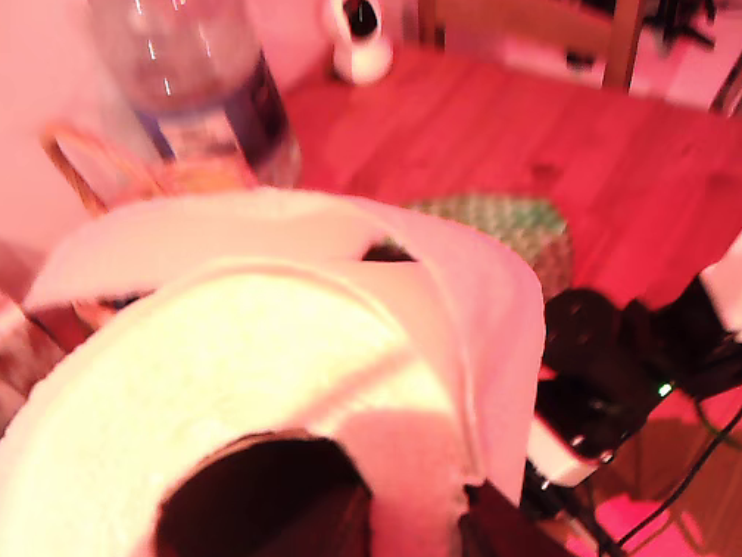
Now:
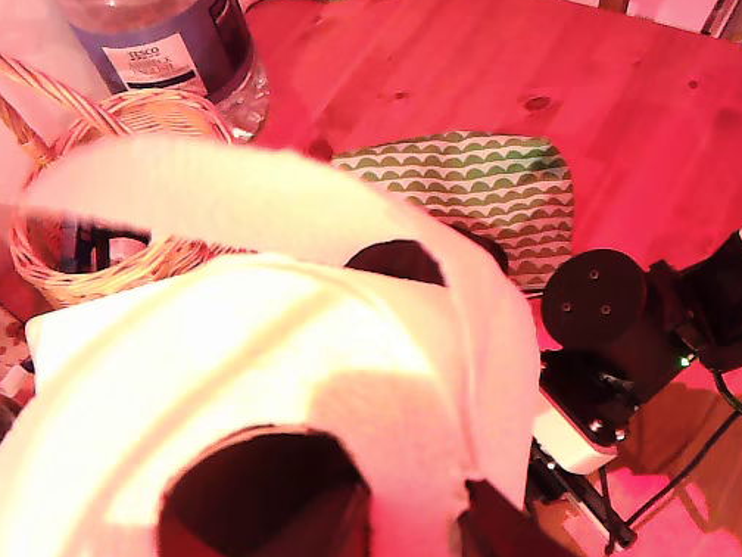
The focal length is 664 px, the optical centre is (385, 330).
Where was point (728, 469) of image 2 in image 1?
[717, 498]
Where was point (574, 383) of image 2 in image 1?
[563, 406]
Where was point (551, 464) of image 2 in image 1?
[544, 484]
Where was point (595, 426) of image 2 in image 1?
[579, 439]
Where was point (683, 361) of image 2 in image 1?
[662, 390]
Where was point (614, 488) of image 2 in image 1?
[608, 512]
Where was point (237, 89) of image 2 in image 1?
[274, 160]
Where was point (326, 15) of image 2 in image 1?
[355, 99]
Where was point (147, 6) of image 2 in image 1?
[198, 90]
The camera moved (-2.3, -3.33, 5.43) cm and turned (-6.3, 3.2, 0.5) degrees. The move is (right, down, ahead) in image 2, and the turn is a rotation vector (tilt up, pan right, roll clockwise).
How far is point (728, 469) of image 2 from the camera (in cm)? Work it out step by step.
Match in image 1: (717, 498)
Lens distortion: small
Without the rotation = (717, 498) rotated by (6.3, -3.2, -0.5) degrees = (667, 416)
Disparity in x = 667 − 728 = -61 px
Pixels from centre = 667 − 385 = 282 px
Depth = (focal length × move right − pixels from centre × move ahead) ÷ disparity = (664 × (-2.3) − 282 × 5.43) ÷ (-61) = (-1527.2 − 1531.26) ÷ (-61) = -3058.46 ÷ (-61) = 50.1 cm
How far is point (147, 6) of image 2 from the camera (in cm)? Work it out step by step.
Match in image 1: (198, 90)
Lens distortion: small
Without the rotation = (198, 90) rotated by (6.3, -3.2, -0.5) degrees = (145, 0)
Disparity in y = 0 − 6 = -6 px, too small to triangulate
Depth by eye ≈ 56.2 cm
